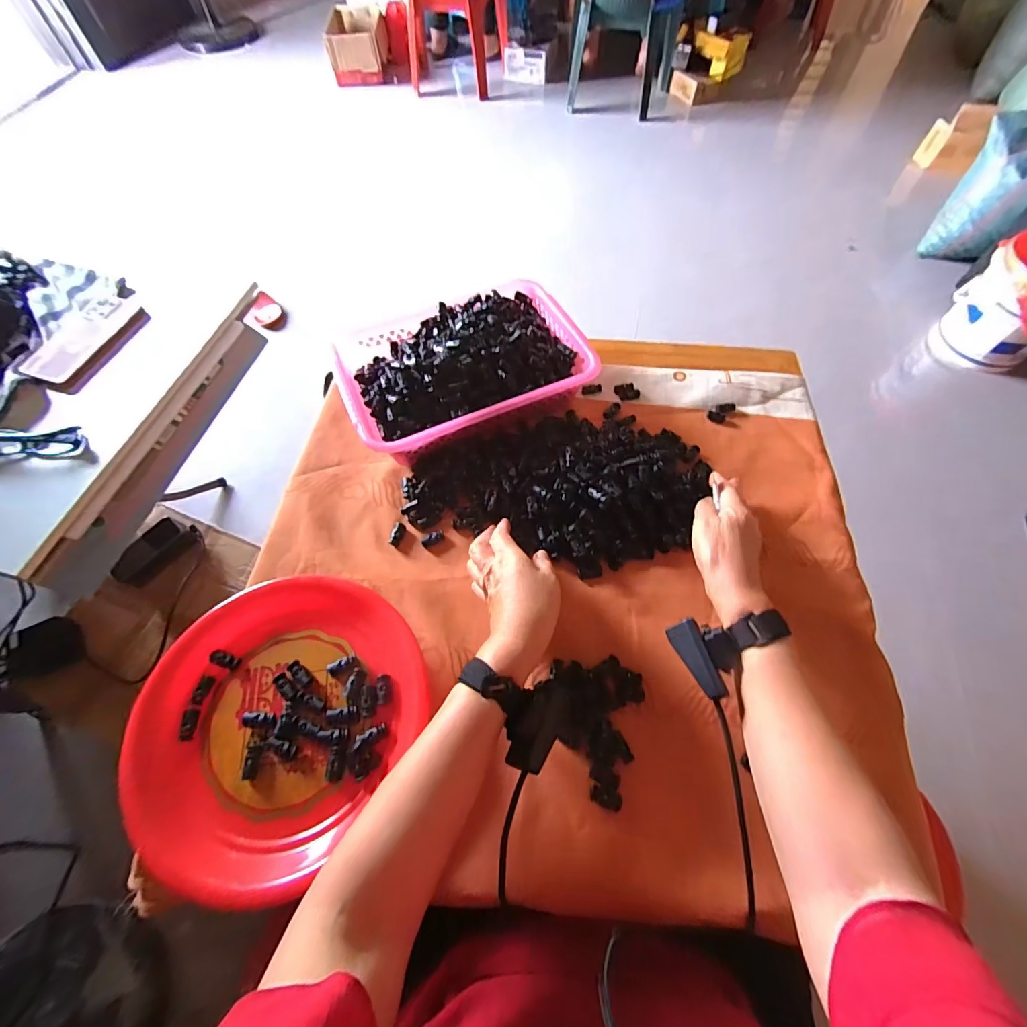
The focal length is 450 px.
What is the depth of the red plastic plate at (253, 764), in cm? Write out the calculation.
Edges: (368, 588), (156, 880)
True size ≈ 33.6 cm
Apparent size = sqrt((368 - 156)^2 + (880 - 588)^2) = 361 px
Distance = focal length * true size / apparent size = 450 * 33.6 / 361 = 41.9 cm
